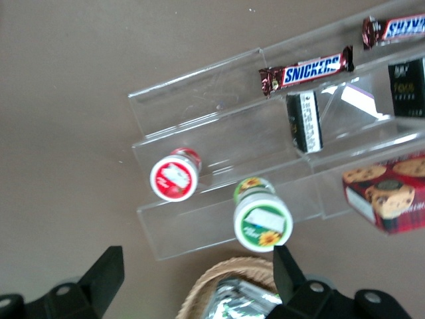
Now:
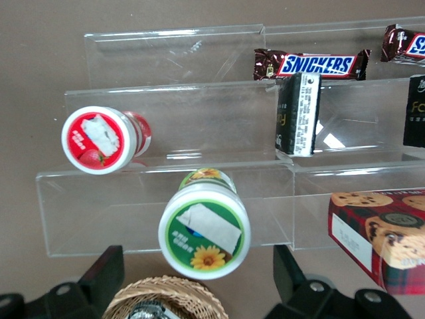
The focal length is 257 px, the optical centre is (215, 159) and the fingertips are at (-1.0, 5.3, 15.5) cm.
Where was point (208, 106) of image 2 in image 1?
[235, 128]
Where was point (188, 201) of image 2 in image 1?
[249, 209]
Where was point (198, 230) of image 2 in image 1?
[258, 224]
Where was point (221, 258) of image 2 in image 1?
[276, 236]
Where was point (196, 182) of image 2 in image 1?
[247, 194]
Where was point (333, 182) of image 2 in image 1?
[343, 162]
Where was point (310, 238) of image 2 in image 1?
[335, 207]
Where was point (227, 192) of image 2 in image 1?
[269, 196]
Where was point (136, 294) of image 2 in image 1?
[216, 275]
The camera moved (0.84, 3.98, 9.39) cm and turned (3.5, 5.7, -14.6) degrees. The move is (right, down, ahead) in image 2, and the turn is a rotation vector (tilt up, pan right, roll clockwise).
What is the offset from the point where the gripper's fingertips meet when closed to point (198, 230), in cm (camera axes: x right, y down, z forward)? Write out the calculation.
Match in image 1: (258, 224)
Lens distortion: small, but there's too little parallax to triangulate reliably
Depth by eye ≈ 14.5 cm
Right of the camera = (x - centre x) · depth / focal length = (198 - 215) · 14.5 / 257 = -1.0 cm
Down from the camera = (y - centre y) · depth / focal length = (230 - 159) · 14.5 / 257 = 4.0 cm
Offset = (right, down, depth) - fingertips = (-1.0, 4.0, 14.5) - (-1.0, 5.3, 15.5) = (0.0, -1.3, -1.0) cm
Between the fingers? maybe
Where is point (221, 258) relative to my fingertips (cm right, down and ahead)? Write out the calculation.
Match in image 1: (276, 236)
Lens distortion: small
Without the rotation = (276, 236) rotated by (-3.5, -5.7, 14.6) degrees = (227, 262)
Shift in x = 227 - 221 = 6 px, too small to triangulate
Depth by eye ≈ 14.7 cm
Right of the camera = (x - centre x) · depth / focal length = (221 - 215) · 14.7 / 257 = 0.3 cm
Down from the camera = (y - centre y) · depth / focal length = (258 - 159) · 14.7 / 257 = 5.7 cm
Offset = (right, down, depth) - fingertips = (0.3, 5.7, 14.7) - (-1.0, 5.3, 15.5) = (1.3, 0.4, -0.8) cm
Between the fingers? yes
